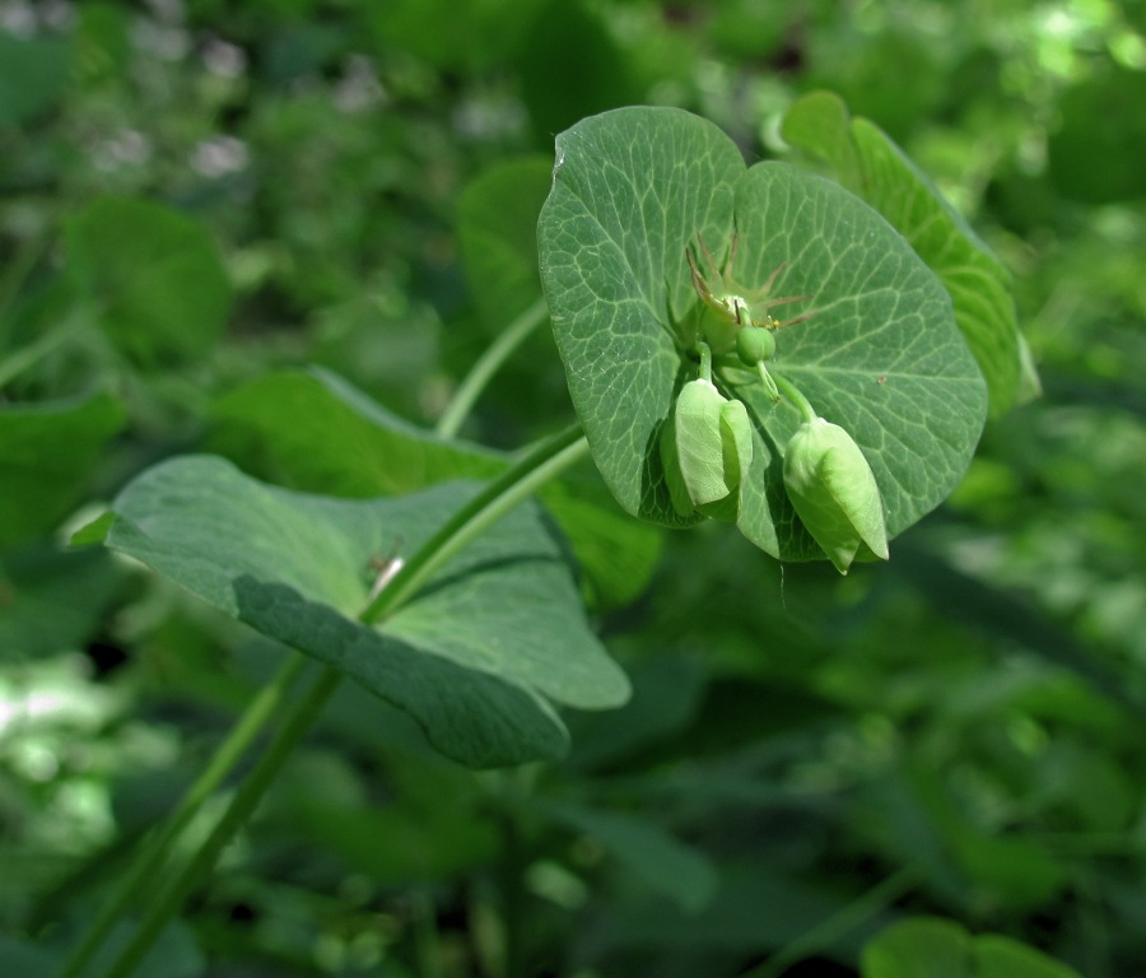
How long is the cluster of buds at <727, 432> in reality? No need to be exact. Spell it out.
three centimetres
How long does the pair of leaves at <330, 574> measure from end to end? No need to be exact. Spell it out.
five centimetres
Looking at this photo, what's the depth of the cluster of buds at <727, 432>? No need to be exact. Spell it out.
fourteen centimetres
